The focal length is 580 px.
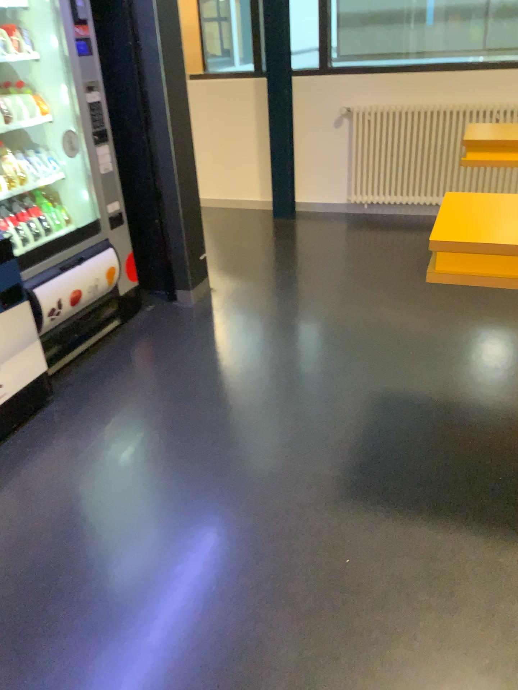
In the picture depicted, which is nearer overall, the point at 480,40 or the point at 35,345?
the point at 35,345

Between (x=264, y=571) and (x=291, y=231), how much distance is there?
10.4 feet

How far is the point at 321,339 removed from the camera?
2916mm

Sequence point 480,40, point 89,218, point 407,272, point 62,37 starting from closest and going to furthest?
1. point 62,37
2. point 89,218
3. point 407,272
4. point 480,40

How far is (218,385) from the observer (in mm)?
2596

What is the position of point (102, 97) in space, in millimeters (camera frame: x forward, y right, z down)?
(2836, -765, -1185)

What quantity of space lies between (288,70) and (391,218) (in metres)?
1.41

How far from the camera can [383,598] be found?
1.59 meters

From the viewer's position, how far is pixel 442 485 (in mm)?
1952

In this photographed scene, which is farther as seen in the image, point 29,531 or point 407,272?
point 407,272

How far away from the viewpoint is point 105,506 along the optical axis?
77.0 inches

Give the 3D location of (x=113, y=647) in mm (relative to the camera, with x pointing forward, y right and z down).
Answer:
(1508, -378, 811)

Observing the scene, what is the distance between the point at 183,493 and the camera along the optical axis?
2.00 metres

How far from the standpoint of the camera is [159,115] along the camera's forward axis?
302 centimetres

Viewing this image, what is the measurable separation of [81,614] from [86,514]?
1.26 ft

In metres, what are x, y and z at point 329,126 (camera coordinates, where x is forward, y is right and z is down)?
(4.62, 0.57, -1.69)

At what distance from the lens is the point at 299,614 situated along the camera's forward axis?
1.56 m

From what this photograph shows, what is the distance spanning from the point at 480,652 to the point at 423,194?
375cm

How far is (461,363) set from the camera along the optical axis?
262cm

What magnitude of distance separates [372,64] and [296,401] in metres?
3.10

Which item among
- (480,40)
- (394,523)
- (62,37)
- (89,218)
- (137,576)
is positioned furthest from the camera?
(480,40)

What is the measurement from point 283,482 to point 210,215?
328 centimetres

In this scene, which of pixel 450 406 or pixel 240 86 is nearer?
pixel 450 406
